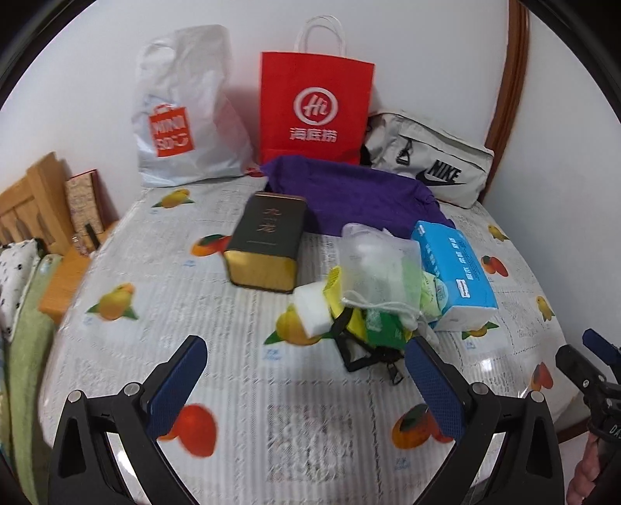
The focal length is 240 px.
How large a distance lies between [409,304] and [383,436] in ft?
0.429

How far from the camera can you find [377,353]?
0.679 feet

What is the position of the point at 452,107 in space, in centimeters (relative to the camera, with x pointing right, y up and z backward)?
(43.5, 48.6, -48.6)

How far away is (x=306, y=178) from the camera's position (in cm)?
47.2

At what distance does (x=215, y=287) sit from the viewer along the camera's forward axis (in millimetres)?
280

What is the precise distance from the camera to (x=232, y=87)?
0.431 metres

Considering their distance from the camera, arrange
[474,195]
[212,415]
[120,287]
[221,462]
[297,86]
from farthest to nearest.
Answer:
1. [474,195]
2. [297,86]
3. [120,287]
4. [212,415]
5. [221,462]

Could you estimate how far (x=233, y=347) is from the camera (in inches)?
9.02

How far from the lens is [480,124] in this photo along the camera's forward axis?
517 millimetres

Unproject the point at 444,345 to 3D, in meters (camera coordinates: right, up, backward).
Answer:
(0.170, -0.093, -0.249)

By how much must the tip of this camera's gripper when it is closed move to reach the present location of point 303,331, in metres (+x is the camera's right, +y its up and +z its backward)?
(-0.004, -0.032, -0.121)

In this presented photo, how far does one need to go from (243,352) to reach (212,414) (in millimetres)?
73

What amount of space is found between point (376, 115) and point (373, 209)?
0.830 feet

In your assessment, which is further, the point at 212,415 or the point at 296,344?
the point at 296,344

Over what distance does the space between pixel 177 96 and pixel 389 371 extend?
0.506m

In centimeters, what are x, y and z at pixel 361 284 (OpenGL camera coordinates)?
(5.2, -1.4, -22.3)

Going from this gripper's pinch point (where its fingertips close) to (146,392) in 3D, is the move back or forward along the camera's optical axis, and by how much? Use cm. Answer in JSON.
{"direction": "back", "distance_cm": 7.0}

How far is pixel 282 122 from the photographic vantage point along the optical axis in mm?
426

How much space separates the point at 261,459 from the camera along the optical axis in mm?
157

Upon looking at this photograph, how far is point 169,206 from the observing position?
0.383 metres

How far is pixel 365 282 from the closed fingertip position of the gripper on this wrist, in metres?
0.113

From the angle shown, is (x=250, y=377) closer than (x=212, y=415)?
No

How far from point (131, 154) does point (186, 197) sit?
0.347 metres

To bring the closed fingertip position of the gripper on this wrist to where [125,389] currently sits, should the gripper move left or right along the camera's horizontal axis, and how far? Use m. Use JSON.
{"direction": "left", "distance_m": 0.065}

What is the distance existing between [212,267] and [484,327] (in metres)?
0.395

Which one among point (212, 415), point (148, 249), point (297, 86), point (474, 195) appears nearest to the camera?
point (212, 415)

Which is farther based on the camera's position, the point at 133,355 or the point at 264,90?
the point at 264,90
